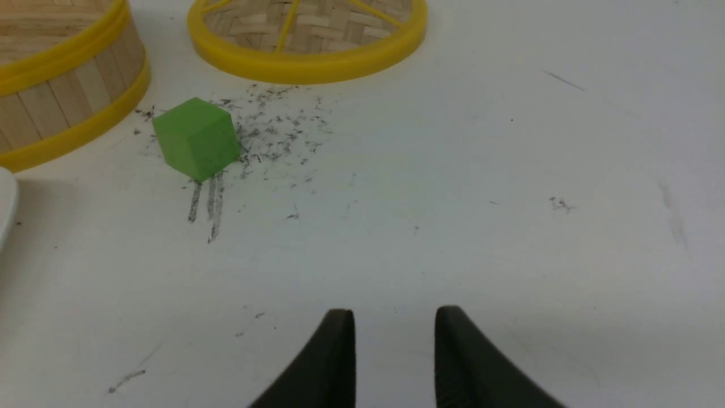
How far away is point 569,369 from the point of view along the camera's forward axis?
0.759ft

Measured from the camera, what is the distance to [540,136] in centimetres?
35.3

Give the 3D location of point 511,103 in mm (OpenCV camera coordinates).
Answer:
(102, -82, 382)

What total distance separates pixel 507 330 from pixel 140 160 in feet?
0.838

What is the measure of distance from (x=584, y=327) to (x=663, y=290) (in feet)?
0.165

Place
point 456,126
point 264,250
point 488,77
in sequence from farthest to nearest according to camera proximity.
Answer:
1. point 488,77
2. point 456,126
3. point 264,250

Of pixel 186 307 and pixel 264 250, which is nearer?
pixel 186 307

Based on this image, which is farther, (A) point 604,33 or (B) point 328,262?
(A) point 604,33

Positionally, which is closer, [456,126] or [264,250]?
[264,250]

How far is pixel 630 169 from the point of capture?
32.7cm

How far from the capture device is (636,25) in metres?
0.465

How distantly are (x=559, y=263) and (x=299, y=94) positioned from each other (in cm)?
23.1

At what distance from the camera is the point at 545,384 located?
22.7 cm

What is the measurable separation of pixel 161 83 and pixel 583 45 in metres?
0.352

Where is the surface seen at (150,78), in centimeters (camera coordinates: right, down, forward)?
(-17.9, -10.9, 41.6)

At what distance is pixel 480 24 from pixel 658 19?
0.164 metres

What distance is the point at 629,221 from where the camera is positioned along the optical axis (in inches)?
11.64

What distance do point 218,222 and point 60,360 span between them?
10.3cm

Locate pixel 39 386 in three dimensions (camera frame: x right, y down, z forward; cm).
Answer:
(-14.8, 7.7, 22.9)

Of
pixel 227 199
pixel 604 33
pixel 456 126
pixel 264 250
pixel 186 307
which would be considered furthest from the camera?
pixel 604 33

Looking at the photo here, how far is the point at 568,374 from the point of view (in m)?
0.230

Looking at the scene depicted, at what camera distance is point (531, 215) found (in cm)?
30.0

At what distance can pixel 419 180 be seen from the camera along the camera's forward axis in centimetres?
32.4
